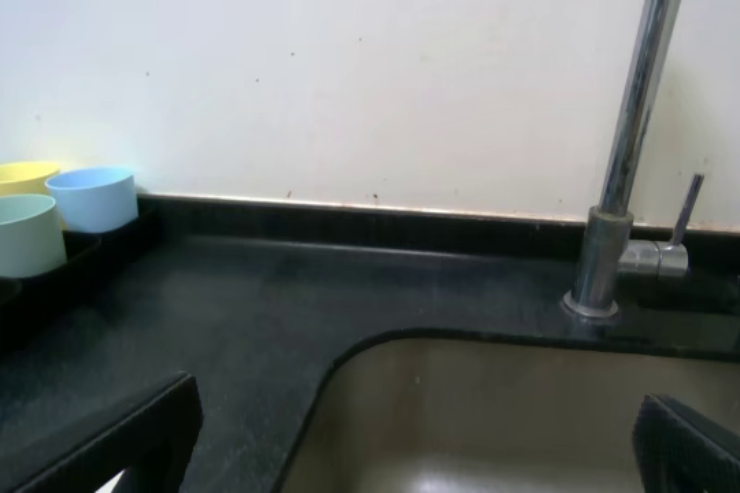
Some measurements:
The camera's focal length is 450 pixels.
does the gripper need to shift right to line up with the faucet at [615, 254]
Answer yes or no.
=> Yes.
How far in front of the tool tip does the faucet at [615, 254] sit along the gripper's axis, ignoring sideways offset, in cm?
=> 26.0 centimeters.
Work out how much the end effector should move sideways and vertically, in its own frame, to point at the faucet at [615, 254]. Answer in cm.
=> 16.0 centimeters right, 10.3 centimeters down.
